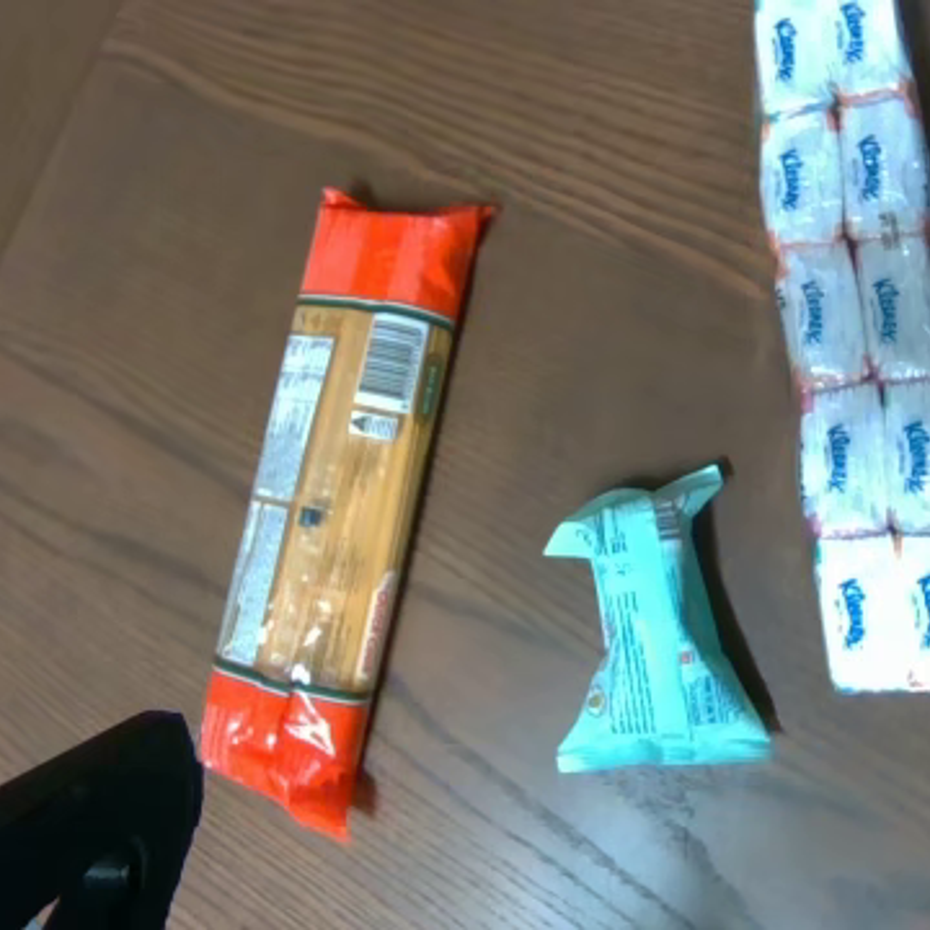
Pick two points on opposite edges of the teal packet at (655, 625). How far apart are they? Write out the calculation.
True size: about 10.9 cm
Edge pixels: (648, 495), (664, 764)
Apparent size = sqrt((664 - 648)^2 + (764 - 495)^2) = 269 px
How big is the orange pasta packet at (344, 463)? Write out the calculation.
True size: about 27.4 cm
Edge pixels: (267, 793), (403, 214)
Apparent size = sqrt((403 - 267)^2 + (793 - 214)^2) = 595 px
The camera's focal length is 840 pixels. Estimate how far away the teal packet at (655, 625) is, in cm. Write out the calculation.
Distance = focal length * true size / apparent size = 840 * 10.9 / 269 = 34.0 cm
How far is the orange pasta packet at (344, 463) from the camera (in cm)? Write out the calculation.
Distance = focal length * true size / apparent size = 840 * 27.4 / 595 = 38.7 cm
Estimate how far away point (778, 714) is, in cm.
35.4
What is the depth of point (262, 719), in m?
0.377
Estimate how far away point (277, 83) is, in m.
0.474
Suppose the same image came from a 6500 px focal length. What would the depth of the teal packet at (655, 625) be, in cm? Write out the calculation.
Distance = focal length * true size / apparent size = 6500 * 10.9 / 269 = 263.4 cm
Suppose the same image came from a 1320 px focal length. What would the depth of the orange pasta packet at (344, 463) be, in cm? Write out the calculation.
Distance = focal length * true size / apparent size = 1320 * 27.4 / 595 = 60.8 cm
